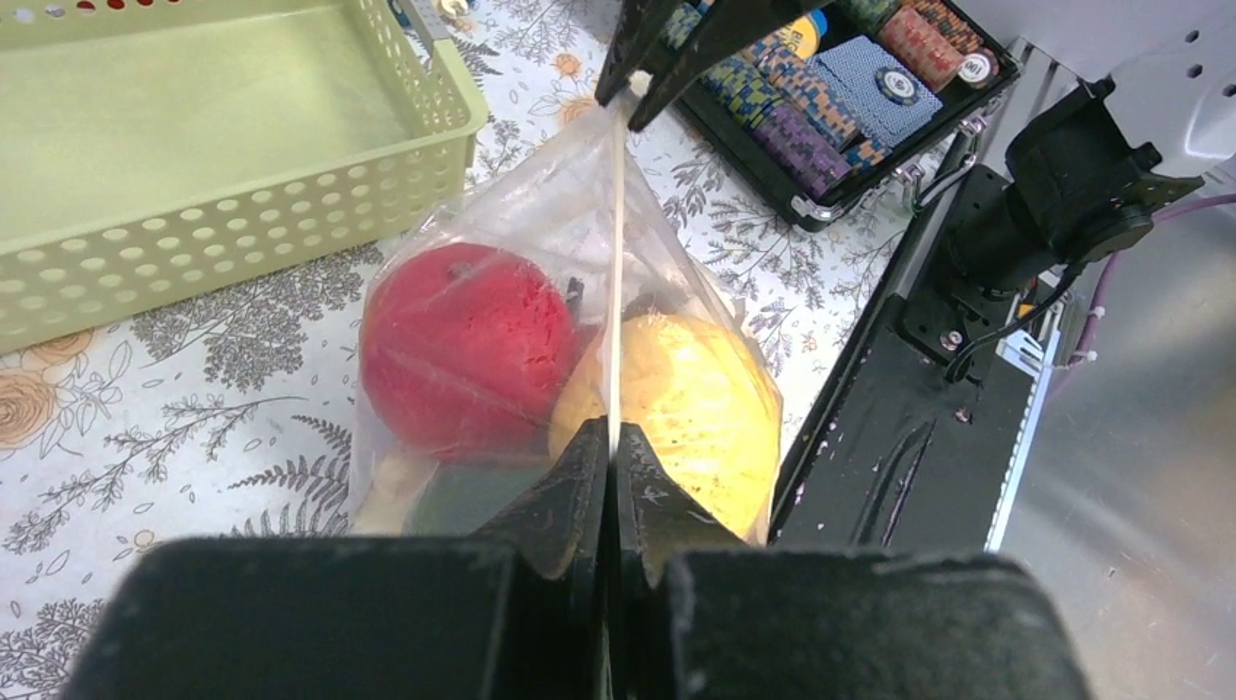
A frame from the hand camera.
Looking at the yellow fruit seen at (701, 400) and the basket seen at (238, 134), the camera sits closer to the yellow fruit.
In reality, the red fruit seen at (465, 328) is 7 cm wide.
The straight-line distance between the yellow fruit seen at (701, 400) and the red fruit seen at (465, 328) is 7 cm.
